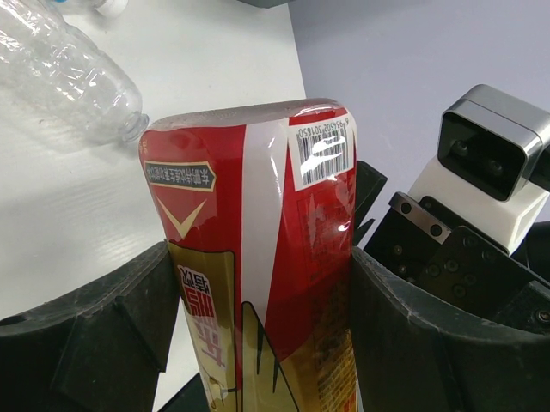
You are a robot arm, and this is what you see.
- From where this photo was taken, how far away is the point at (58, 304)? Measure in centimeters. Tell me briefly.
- Close to 8.5cm.
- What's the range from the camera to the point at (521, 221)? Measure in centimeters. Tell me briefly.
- Maybe 18.1cm.
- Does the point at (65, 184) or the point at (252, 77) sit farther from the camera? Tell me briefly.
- The point at (252, 77) lies farther out.
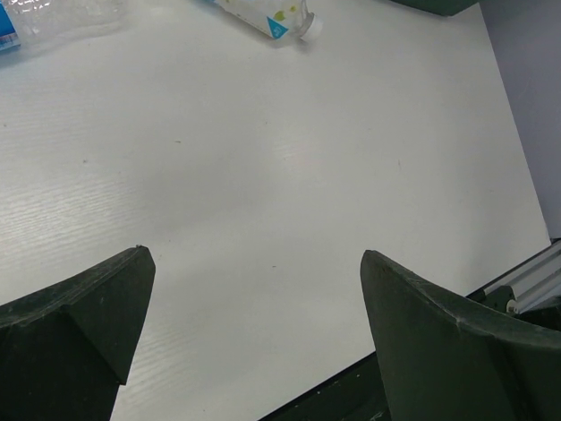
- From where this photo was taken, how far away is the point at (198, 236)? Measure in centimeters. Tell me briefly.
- Close to 39.8cm.
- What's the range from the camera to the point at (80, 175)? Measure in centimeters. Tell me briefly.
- Maybe 35.2cm.
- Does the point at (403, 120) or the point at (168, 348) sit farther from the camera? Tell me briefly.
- The point at (403, 120) lies farther out.
